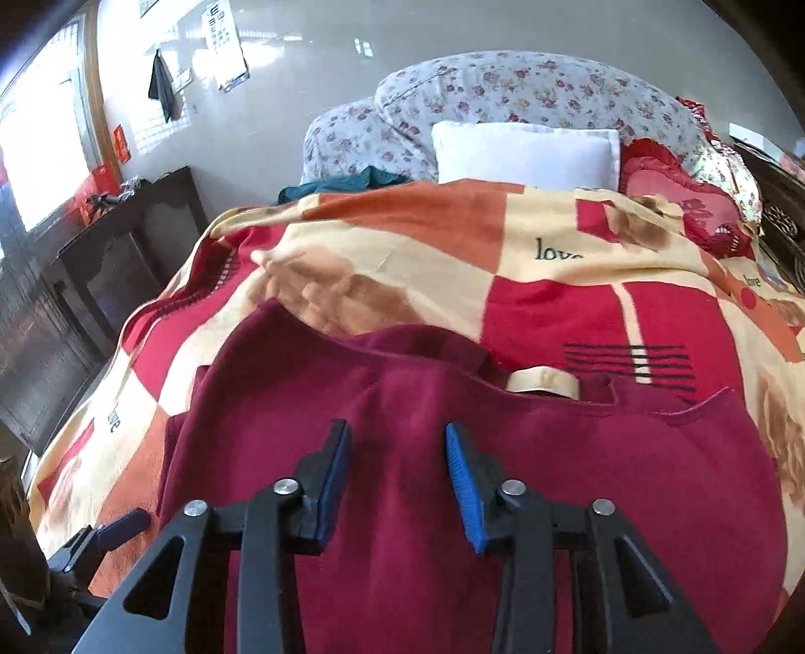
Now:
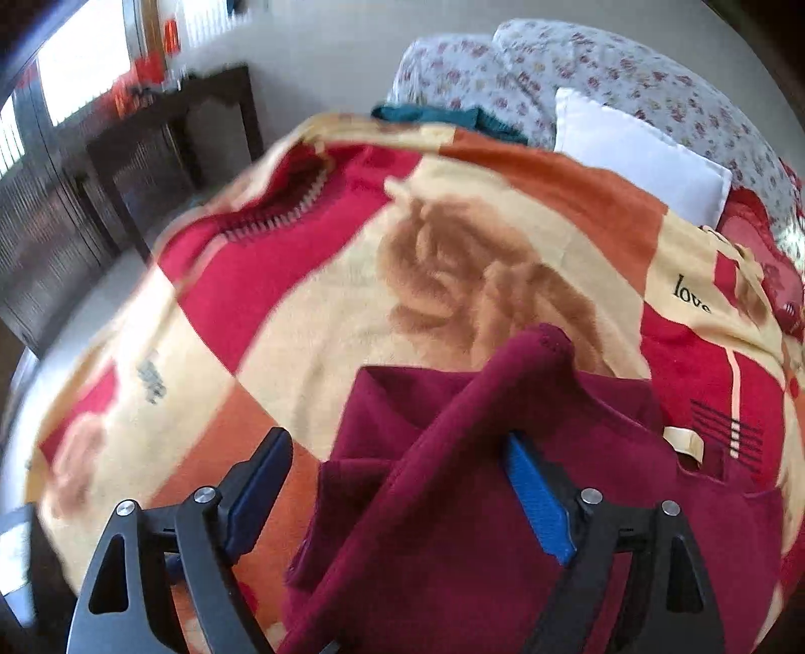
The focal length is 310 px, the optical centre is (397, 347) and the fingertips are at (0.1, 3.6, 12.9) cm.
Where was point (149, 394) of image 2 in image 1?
[111, 428]
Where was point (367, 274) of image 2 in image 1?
[232, 319]
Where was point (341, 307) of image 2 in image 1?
[212, 343]
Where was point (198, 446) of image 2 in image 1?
[136, 455]
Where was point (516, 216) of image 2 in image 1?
[346, 246]
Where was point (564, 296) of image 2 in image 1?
[377, 293]
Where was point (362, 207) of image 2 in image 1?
[243, 275]
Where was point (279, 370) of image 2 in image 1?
[178, 390]
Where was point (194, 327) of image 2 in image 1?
[139, 379]
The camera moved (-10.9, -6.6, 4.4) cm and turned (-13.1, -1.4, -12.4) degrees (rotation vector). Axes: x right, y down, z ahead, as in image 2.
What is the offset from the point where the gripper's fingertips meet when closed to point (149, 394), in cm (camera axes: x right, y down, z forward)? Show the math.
Same point in image 1: (111, 428)
Lens distortion: large, but it has little effect on this depth
Corrected for the turn = (111, 428) rotated by (13.1, 1.4, 12.4) degrees = (125, 295)
Parallax in y = 295 - 394 = -99 px
Pixels from centre = 295 - 347 = -52 px
Depth = (focal length * move down - pixels from centre * move ahead) / parallax = (310 * (-6.6) - (-52) * 4.4) / (-99) = (-2046 - (-228.8)) / (-99) = -1817.2 / (-99) = 18.4 cm
Right of the camera: about -19.5 cm
Down from the camera: about 3.7 cm
Offset = (right, down, depth) - fingertips = (-19.5, 3.7, 18.4) - (0.1, 3.6, 12.9) = (-19.6, 0.1, 5.5) cm
If I closed now, would that point be between the fingertips? no
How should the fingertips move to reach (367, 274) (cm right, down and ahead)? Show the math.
Same point in image 1: (232, 319)
Lens distortion: too large to triangulate
Estimated depth: about 19.5 cm
Right of the camera = (x - centre x) * depth / focal length = (367 - 397) * 19.5 / 310 = -1.9 cm
Down from the camera = (y - centre y) * depth / focal length = (274 - 347) * 19.5 / 310 = -4.6 cm
Offset = (right, down, depth) - fingertips = (-1.9, -4.6, 19.5) - (0.1, 3.6, 12.9) = (-2.0, -8.2, 6.6) cm
If I closed now, would that point be between the fingertips? no
